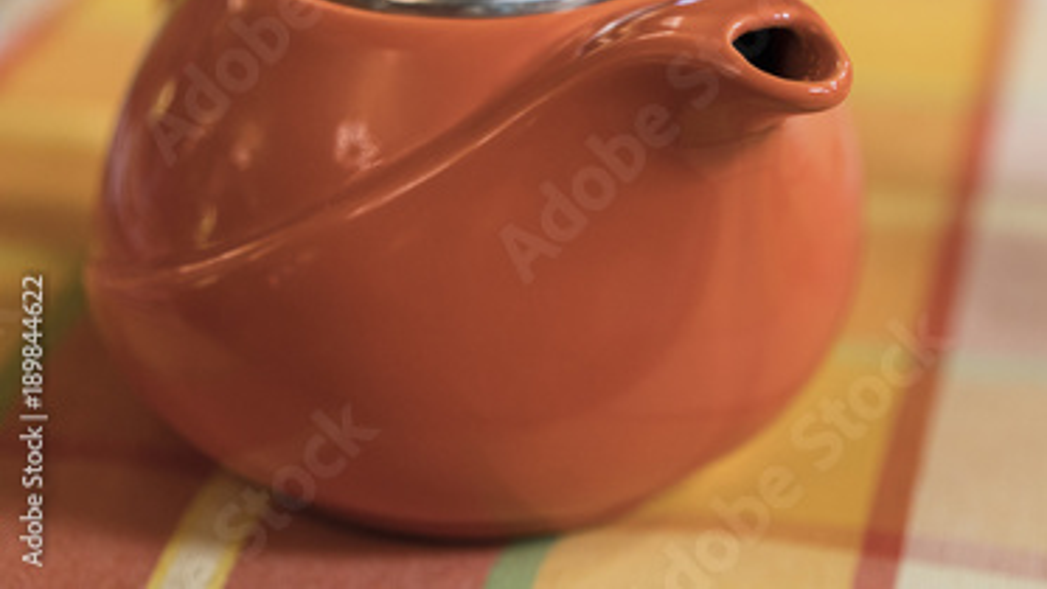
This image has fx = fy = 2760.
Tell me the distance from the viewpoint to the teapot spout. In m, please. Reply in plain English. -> Maybe 0.467 meters.
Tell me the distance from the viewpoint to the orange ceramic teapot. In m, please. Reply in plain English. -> Maybe 0.486 meters.
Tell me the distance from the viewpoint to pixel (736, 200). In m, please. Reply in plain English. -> Maybe 0.503 meters.
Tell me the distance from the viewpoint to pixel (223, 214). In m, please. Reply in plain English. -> Maybe 0.499 meters.
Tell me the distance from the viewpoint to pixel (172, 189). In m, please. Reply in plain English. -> Maybe 0.509 meters.
